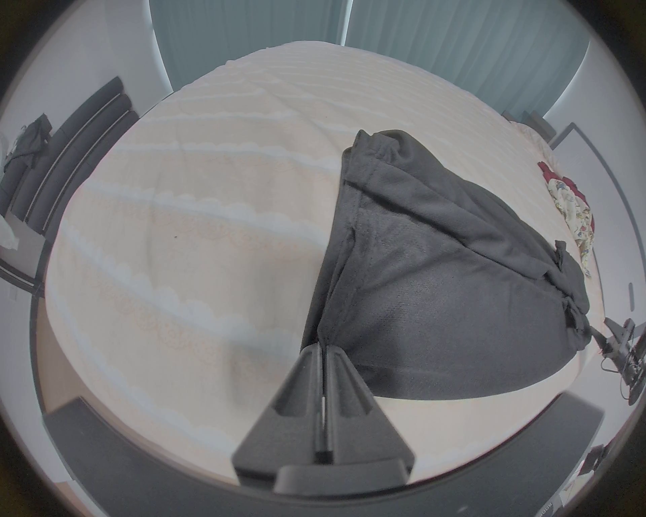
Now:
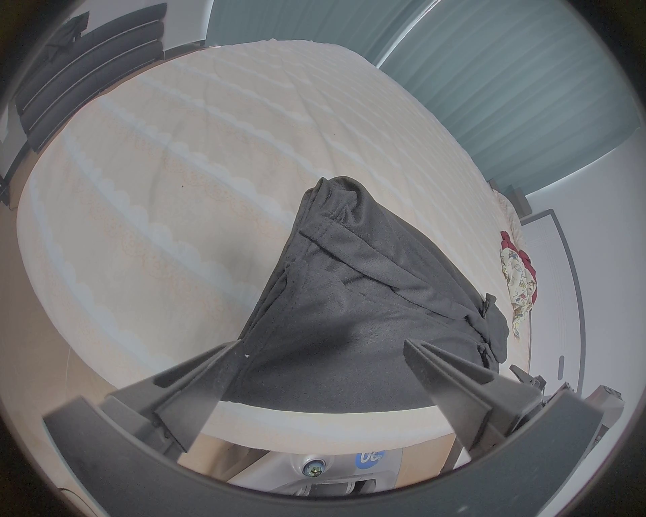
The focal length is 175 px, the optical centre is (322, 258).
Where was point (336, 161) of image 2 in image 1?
[339, 143]
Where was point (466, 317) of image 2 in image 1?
[546, 274]
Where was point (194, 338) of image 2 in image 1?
[233, 405]
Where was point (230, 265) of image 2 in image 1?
[250, 312]
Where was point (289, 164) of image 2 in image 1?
[285, 166]
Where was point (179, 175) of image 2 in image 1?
[170, 226]
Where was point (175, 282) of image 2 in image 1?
[195, 348]
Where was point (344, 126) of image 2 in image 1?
[333, 105]
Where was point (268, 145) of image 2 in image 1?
[255, 155]
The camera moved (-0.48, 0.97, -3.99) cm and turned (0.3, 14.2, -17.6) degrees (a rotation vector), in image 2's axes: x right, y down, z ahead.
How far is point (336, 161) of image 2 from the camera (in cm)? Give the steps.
Match in image 1: (339, 143)
Lens distortion: too large to triangulate
Estimated depth ≈ 21.2 cm
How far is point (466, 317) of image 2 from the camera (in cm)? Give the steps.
Match in image 1: (546, 274)
Lens distortion: too large to triangulate
Estimated depth ≈ 23.1 cm
